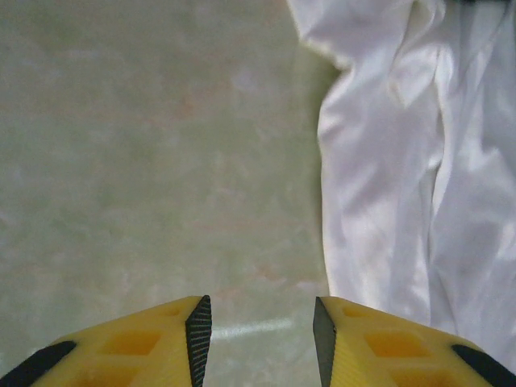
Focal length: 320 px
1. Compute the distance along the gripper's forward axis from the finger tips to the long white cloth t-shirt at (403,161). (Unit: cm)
15.6 centimeters
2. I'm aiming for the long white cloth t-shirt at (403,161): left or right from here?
right
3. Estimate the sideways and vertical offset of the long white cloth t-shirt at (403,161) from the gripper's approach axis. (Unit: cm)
right 10.7 centimeters and down 2.4 centimeters
